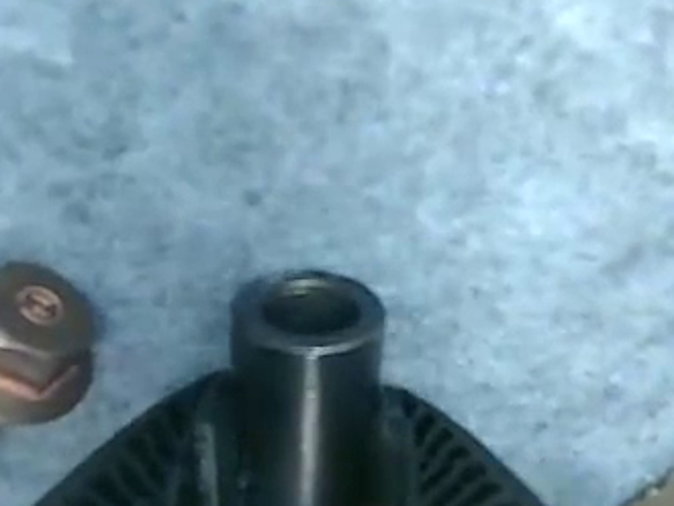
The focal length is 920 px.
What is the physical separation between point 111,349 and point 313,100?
4.4 centimetres

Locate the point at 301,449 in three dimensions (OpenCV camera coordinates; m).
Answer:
(-0.004, 0.023, 0.107)

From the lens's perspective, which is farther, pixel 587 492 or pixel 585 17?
pixel 587 492

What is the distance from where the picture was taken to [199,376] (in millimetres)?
122

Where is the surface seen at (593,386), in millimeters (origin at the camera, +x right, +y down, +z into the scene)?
(33, 17, 120)

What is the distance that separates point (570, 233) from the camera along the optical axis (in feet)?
0.36

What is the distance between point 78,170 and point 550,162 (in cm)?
5.5

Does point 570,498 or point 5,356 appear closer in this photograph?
point 5,356

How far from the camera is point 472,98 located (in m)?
0.10

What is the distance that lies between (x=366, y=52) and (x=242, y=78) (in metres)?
0.01

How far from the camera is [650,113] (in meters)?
0.10

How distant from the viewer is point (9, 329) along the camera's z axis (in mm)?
106

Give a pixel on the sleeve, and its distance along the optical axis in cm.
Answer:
[307, 345], 10.2 cm

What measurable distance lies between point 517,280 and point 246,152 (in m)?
0.04

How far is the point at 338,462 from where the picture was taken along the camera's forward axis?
0.11m

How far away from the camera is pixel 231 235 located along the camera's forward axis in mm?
112

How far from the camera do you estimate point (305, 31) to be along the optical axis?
0.10m
